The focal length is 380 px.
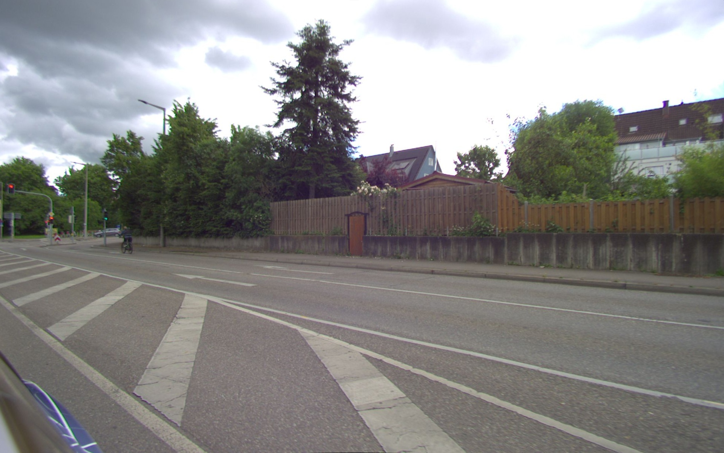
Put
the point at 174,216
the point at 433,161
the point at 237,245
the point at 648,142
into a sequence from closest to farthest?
the point at 237,245 < the point at 174,216 < the point at 648,142 < the point at 433,161

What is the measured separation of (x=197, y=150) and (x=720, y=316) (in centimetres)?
2703

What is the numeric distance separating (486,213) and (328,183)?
9459 millimetres

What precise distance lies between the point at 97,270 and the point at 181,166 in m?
12.9

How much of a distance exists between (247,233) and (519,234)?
1560 centimetres

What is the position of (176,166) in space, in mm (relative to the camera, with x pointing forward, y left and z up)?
(27058, 12915, 4096)

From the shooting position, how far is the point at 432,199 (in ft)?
48.7

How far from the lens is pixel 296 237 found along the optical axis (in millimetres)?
20033

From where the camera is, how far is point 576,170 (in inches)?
699

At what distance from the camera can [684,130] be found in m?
35.4

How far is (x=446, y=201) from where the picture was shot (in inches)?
570

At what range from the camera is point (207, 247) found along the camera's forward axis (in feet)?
85.3

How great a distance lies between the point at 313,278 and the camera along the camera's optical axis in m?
11.5

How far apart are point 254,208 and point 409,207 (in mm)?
10362

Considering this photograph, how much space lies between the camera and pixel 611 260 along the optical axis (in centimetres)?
1087

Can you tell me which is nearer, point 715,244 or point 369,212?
point 715,244

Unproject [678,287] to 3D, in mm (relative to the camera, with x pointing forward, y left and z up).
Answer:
(7774, -6662, -1246)

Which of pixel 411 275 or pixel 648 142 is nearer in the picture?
pixel 411 275

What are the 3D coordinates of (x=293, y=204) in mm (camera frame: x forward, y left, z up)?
(20450, 3429, 1127)

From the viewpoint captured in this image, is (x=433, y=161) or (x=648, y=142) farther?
(x=433, y=161)

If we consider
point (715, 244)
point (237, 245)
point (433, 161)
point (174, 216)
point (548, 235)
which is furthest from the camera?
point (433, 161)

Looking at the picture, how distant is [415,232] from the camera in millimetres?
15429

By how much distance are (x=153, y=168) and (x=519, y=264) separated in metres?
26.1
